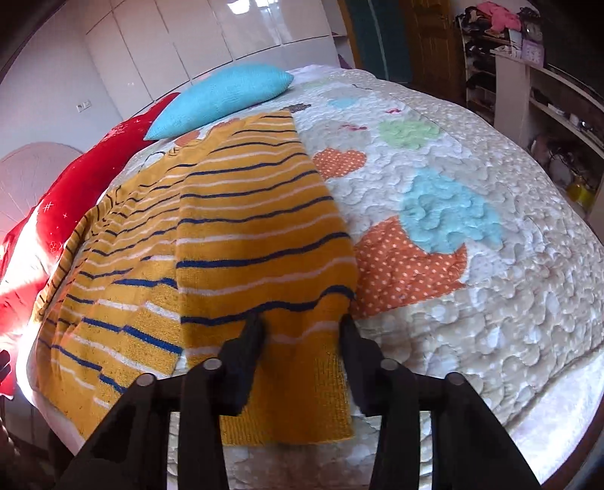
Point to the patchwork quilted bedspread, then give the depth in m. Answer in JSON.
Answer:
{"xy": [472, 181], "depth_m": 0.155}

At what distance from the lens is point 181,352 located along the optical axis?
135mm

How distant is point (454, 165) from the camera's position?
17.2 centimetres

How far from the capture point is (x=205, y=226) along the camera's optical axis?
0.17 meters

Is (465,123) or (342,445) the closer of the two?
(342,445)

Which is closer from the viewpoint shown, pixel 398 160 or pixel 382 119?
pixel 398 160

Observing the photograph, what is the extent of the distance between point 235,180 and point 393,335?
0.19 metres

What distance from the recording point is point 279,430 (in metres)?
0.09

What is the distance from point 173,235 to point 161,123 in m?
0.52

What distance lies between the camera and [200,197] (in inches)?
7.73

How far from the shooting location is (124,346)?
0.14m

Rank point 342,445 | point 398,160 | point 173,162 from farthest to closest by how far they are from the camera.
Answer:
point 173,162
point 398,160
point 342,445

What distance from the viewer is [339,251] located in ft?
0.45

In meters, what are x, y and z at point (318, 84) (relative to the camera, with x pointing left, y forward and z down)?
(-0.054, 0.490, -0.469)

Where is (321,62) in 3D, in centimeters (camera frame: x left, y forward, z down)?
(-19.7, 146.4, -171.0)

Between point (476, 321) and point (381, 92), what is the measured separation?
42.5 cm

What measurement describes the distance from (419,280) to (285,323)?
0.263 ft

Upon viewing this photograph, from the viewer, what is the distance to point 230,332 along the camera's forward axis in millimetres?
125
